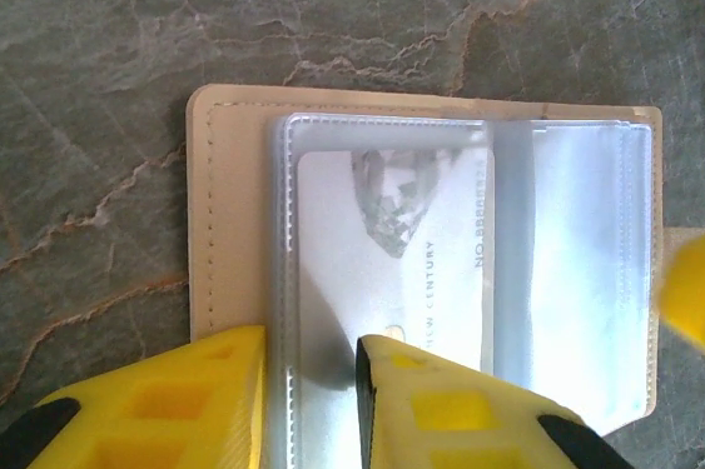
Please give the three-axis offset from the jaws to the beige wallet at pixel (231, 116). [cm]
1.5cm to the left, 4.3cm up, 1.7cm forward

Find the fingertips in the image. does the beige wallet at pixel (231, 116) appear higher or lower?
higher

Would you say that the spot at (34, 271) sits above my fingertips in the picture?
yes

